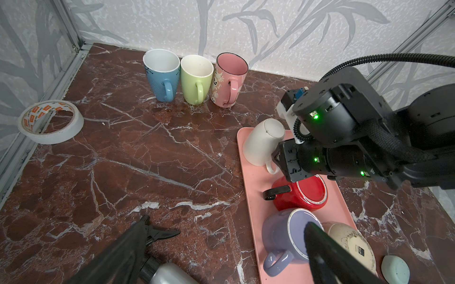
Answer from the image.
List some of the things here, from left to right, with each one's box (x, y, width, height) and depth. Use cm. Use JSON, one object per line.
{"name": "silver bottle", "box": [139, 257, 60, 27], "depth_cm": 23.7}
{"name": "blue mug", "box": [143, 49, 37, 53], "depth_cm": 42.2}
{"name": "light green mug", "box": [181, 55, 33, 50], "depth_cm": 44.9}
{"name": "pink mug", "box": [210, 53, 38, 55], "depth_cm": 45.8}
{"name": "pink tray", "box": [237, 127, 120, 157], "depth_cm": 39.6}
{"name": "white mug", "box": [242, 118, 43, 56], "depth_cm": 36.0}
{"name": "purple mug", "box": [262, 208, 61, 69], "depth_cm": 27.6}
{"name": "red mug", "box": [263, 175, 65, 36], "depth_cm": 31.5}
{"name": "beige mug", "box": [322, 222, 54, 52], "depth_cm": 28.3}

